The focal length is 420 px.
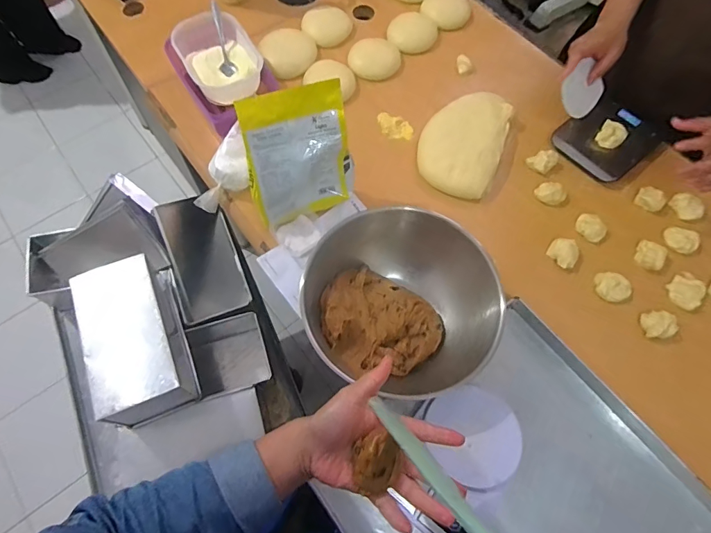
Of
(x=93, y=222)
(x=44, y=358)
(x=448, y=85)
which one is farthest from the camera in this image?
(x=44, y=358)

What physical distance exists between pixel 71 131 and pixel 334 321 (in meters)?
1.714

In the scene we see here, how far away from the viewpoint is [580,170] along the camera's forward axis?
770 millimetres

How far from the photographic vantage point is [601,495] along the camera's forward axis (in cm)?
59.5

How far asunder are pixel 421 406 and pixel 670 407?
0.374m

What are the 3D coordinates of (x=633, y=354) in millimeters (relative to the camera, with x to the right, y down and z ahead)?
(422, 135, 683)

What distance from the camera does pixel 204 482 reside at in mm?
362

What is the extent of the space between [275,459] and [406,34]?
874 mm

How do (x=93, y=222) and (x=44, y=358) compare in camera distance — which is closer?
(x=93, y=222)

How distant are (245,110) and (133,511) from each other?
48.5 cm

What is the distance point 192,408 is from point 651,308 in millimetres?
755

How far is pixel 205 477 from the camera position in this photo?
364mm

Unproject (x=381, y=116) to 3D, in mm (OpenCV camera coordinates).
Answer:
(48, -293, 817)

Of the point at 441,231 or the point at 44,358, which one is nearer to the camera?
the point at 441,231

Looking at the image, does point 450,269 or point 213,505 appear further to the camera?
point 450,269

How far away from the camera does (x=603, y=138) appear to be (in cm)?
78.4

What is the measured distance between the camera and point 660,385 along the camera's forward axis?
2.194ft

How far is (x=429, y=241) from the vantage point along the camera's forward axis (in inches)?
23.65

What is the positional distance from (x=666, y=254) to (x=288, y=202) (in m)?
0.618

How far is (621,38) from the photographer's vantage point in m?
0.730

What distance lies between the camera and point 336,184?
0.706 meters

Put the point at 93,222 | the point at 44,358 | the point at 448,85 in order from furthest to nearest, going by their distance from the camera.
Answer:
the point at 44,358 → the point at 448,85 → the point at 93,222

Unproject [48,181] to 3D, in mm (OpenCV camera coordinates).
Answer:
(-1255, -345, 1585)
